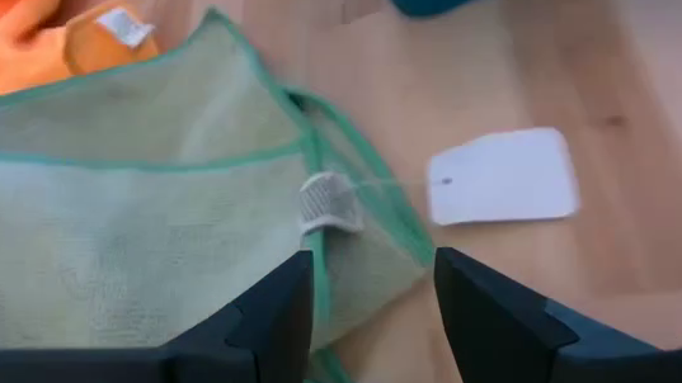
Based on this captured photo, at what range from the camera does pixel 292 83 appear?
216 mm

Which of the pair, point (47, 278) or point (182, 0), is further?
point (182, 0)

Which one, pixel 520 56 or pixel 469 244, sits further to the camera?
pixel 520 56

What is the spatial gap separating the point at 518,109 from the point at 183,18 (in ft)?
0.766

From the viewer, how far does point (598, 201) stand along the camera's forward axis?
13.8 centimetres

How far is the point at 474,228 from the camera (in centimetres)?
15.0

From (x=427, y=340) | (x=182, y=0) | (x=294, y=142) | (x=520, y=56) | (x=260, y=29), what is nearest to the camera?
(x=427, y=340)

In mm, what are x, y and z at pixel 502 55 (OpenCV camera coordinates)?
(68, -57, 173)

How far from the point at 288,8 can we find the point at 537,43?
0.462ft

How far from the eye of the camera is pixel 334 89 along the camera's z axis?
0.203m

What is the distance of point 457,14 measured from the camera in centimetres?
19.1

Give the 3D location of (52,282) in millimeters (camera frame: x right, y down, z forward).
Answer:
(-126, 40, 175)

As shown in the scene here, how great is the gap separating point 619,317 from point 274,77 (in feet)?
0.598

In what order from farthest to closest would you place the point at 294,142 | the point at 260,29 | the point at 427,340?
the point at 260,29 > the point at 294,142 > the point at 427,340

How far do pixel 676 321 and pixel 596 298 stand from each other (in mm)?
20

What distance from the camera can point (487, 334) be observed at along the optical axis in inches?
3.02

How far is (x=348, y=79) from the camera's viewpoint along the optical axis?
0.202m

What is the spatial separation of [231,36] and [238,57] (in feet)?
0.068

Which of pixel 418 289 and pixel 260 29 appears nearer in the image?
pixel 418 289

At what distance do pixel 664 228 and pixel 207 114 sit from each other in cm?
20.5

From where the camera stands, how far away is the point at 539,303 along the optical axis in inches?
2.87

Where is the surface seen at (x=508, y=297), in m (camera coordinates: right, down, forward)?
(0.031, 0.019, 0.075)

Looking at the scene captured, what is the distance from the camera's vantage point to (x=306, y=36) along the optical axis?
226 mm
